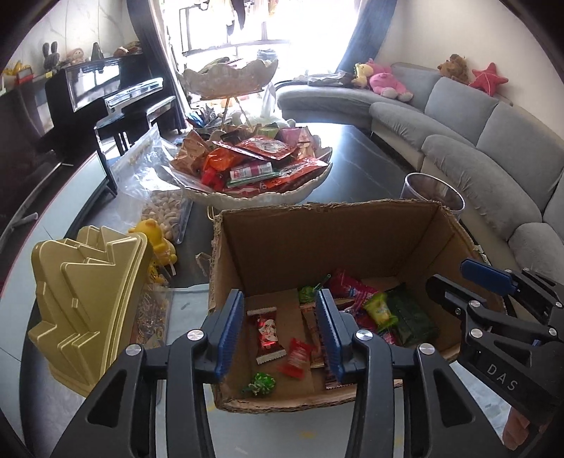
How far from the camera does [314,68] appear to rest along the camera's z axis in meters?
2.756

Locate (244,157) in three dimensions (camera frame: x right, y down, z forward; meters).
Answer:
(-0.058, -0.136, 0.337)

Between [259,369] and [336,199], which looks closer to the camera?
[259,369]

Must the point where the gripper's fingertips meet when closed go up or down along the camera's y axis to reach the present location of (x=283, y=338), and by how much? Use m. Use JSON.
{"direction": "down", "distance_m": 0.081}

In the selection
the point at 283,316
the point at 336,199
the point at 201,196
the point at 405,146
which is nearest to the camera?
the point at 283,316

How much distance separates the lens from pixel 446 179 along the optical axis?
32.09 inches

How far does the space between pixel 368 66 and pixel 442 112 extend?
101.2cm

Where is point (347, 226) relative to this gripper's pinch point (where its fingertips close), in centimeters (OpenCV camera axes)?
(6.5, -4.7, 6.7)

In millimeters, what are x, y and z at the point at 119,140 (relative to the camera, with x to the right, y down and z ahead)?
(-1369, -853, 1340)

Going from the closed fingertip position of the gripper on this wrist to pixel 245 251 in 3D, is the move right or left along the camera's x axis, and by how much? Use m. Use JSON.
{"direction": "left", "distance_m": 0.033}

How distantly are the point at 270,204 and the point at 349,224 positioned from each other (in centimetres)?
11.2

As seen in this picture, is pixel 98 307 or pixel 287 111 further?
pixel 287 111

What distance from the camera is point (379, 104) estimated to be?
1289 millimetres

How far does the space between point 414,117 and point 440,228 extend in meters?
1.356

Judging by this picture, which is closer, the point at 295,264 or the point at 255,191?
the point at 295,264

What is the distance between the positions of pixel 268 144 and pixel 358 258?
0.265 m

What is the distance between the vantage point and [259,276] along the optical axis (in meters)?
0.246

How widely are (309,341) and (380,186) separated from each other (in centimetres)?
41.1

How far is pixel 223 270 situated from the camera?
15.9 centimetres

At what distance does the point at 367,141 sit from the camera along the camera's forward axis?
2.265 ft

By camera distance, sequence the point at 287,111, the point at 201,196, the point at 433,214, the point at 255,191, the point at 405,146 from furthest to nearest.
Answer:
the point at 287,111, the point at 405,146, the point at 255,191, the point at 201,196, the point at 433,214

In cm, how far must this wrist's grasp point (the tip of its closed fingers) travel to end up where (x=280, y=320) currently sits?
13.6

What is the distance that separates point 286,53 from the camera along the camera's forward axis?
2.666m

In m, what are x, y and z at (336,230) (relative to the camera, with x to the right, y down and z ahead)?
(0.054, -0.009, 0.200)

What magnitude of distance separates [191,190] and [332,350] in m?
0.272

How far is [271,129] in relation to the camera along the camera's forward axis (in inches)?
16.04

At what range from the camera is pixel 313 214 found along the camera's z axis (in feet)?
0.596
